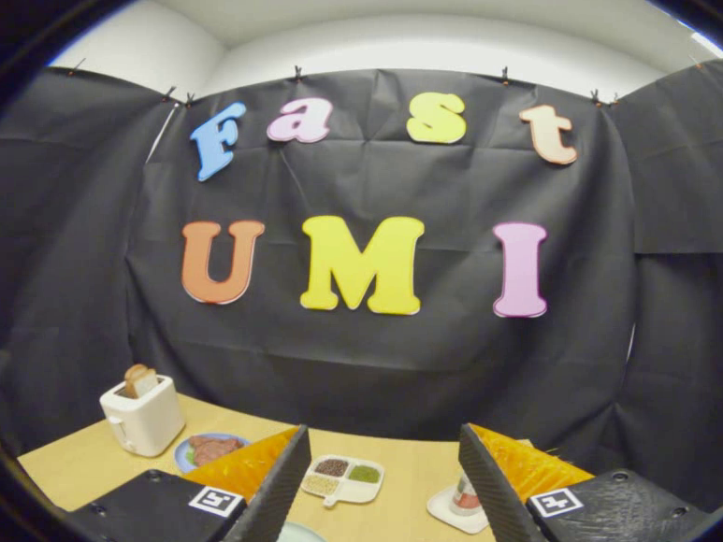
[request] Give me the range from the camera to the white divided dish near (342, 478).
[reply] Around 0.449 m.
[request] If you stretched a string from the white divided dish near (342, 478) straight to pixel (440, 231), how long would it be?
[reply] approx 0.758 m
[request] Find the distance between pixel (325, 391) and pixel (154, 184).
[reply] My estimate is 1.133 m.
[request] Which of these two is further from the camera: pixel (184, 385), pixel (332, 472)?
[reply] Pixel (184, 385) is the more distant one.
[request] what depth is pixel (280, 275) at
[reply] About 0.869 m from the camera.
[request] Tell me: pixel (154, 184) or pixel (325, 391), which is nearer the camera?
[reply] Pixel (325, 391) is nearer.
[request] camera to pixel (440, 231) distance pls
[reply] It's roughly 0.837 m from the lens.
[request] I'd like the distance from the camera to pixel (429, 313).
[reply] Close to 0.800 m.
